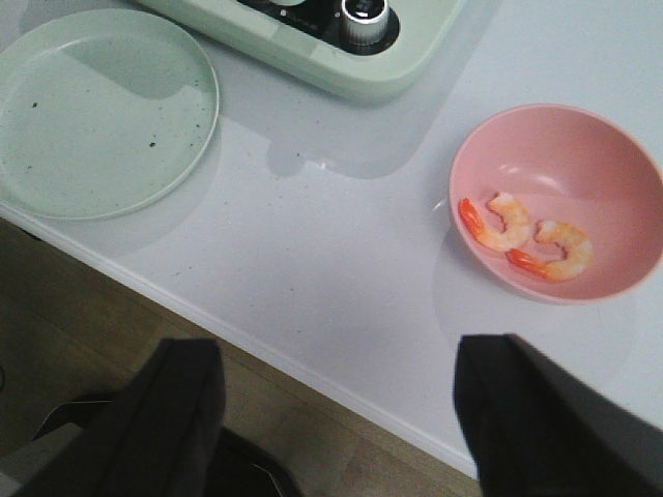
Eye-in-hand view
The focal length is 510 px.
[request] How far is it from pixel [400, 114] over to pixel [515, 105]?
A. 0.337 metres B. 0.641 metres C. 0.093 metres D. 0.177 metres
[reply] C. 0.093 metres
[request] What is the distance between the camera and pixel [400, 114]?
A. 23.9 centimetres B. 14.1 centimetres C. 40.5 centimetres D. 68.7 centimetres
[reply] C. 40.5 centimetres
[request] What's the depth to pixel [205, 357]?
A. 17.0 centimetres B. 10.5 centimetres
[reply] B. 10.5 centimetres
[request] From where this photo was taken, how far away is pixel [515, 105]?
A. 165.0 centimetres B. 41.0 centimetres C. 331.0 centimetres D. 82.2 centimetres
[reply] B. 41.0 centimetres
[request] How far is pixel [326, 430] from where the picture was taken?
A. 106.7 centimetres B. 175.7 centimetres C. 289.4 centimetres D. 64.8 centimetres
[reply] A. 106.7 centimetres
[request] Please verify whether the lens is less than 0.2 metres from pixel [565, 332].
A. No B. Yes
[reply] A. No
